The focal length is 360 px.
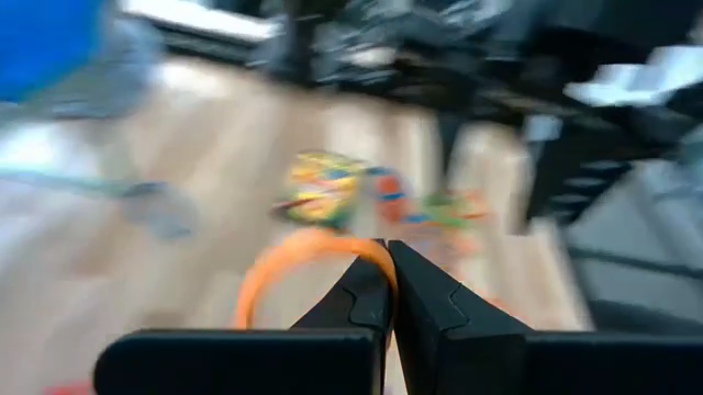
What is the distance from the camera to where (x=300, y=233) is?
0.360 meters

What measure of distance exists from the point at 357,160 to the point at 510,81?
26.3 cm

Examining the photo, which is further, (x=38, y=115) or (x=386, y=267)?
(x=38, y=115)

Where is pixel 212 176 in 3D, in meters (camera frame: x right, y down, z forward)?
(-0.155, -0.026, 0.389)

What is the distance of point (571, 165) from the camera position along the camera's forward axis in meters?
0.213

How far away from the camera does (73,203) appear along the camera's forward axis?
0.332 metres

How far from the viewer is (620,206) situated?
6.438 feet

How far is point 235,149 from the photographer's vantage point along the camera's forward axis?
42.5 centimetres

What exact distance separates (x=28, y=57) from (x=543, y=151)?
1.075 ft

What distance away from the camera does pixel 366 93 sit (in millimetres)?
561

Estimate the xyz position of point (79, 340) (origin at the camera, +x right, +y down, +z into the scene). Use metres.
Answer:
(-0.199, 0.102, 0.256)

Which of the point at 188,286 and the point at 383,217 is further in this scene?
the point at 383,217

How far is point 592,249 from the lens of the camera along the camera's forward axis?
1.675 metres

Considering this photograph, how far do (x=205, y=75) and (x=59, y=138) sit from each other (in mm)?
209

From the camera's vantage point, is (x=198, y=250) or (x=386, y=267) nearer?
(x=386, y=267)

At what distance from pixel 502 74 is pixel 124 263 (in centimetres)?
32.5

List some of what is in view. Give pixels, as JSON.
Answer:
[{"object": "orange rubber band", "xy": [288, 261]}]

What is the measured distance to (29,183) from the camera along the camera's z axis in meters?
0.336
